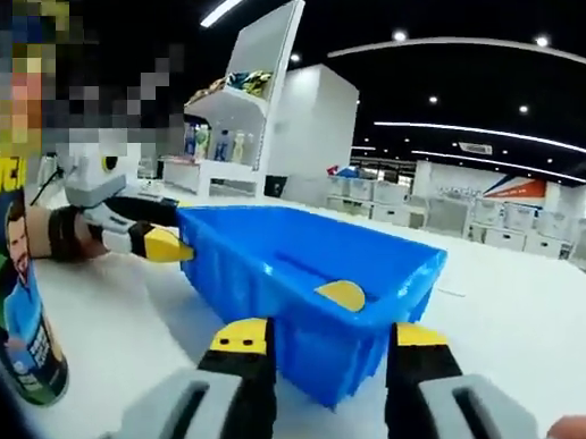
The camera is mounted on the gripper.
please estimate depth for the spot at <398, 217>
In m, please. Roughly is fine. About 2.23 m.
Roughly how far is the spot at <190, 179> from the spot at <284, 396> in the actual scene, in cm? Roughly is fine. About 116 cm.
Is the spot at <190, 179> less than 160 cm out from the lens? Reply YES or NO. YES.
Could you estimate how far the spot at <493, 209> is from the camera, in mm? About 1586 mm.
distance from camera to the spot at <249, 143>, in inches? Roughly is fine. About 51 in.
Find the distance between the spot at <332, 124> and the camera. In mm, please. About 3153 mm.
